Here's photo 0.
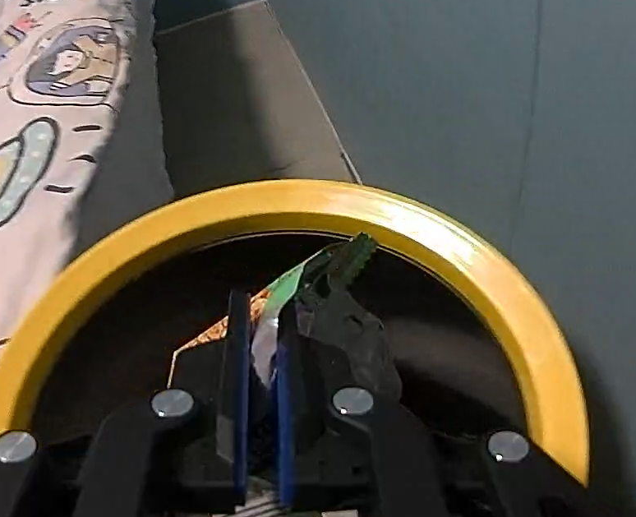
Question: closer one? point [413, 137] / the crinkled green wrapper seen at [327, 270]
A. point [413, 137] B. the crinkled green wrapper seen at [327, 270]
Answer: B. the crinkled green wrapper seen at [327, 270]

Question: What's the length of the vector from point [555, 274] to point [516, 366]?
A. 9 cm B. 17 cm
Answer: B. 17 cm

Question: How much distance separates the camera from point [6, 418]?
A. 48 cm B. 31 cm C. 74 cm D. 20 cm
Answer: D. 20 cm

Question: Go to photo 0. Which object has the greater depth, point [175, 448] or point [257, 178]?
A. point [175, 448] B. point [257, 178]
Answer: B. point [257, 178]

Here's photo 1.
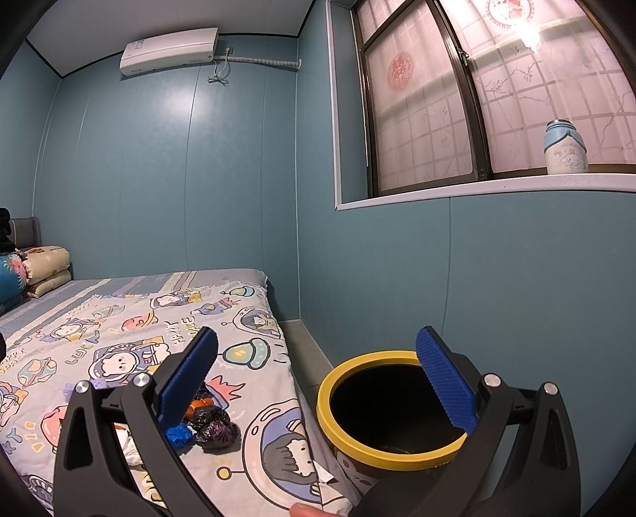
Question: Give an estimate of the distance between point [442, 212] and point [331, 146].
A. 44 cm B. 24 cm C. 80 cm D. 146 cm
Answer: C. 80 cm

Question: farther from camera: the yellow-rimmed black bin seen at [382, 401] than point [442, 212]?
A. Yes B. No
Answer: B. No

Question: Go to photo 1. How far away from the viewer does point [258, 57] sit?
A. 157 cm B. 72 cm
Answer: A. 157 cm

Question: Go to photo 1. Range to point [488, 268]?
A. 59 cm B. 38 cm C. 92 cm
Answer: B. 38 cm

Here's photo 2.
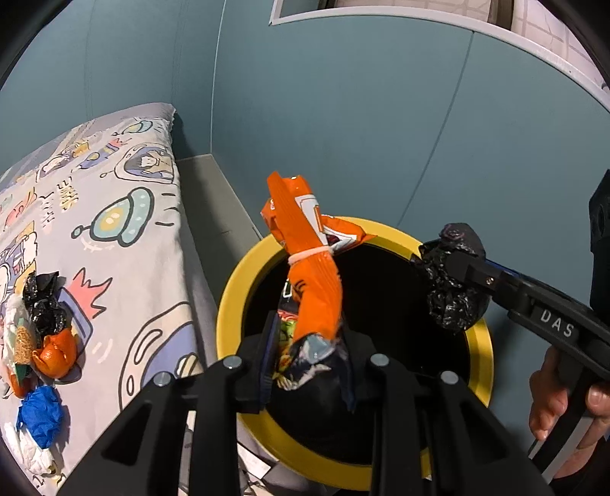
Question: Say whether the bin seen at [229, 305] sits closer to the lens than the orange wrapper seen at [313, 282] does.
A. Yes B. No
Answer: B. No

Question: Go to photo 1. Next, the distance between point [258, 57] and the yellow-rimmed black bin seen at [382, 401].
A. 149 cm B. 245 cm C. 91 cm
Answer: B. 245 cm

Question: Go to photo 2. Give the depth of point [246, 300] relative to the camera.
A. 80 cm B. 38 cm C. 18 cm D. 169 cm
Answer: C. 18 cm

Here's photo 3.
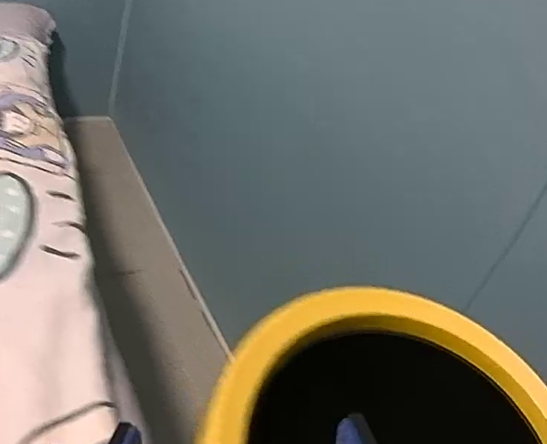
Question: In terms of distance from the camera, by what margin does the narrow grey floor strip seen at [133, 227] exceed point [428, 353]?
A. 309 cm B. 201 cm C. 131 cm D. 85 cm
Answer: D. 85 cm

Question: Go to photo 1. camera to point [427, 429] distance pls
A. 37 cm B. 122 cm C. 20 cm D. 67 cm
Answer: A. 37 cm

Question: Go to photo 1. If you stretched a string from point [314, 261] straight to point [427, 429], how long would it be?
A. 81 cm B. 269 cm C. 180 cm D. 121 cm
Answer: D. 121 cm

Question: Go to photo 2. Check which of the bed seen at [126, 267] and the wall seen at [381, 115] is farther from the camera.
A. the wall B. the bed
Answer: A. the wall

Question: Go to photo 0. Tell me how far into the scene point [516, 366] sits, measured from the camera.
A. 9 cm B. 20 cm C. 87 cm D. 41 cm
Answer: B. 20 cm

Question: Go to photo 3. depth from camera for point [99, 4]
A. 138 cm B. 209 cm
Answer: A. 138 cm

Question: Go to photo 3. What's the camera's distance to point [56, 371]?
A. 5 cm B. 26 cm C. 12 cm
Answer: B. 26 cm

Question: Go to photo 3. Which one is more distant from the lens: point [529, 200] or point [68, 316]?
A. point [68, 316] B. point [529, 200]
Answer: B. point [529, 200]

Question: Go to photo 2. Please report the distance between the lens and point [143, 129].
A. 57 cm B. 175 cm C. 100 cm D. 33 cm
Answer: A. 57 cm

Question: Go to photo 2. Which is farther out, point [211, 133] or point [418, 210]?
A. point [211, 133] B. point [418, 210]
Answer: A. point [211, 133]

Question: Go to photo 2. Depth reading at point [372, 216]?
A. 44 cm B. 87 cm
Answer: A. 44 cm

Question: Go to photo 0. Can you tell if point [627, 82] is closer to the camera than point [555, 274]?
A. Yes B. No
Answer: A. Yes

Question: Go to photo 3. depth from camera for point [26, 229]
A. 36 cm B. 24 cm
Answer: A. 36 cm

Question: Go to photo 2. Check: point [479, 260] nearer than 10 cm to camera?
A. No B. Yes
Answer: A. No

